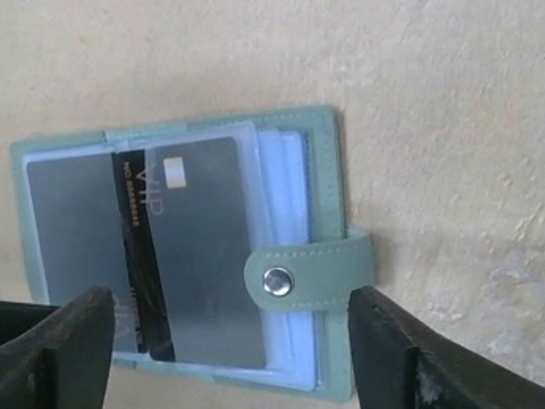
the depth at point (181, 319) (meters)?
0.241
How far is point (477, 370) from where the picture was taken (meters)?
0.094
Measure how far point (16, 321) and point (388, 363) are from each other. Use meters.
0.133
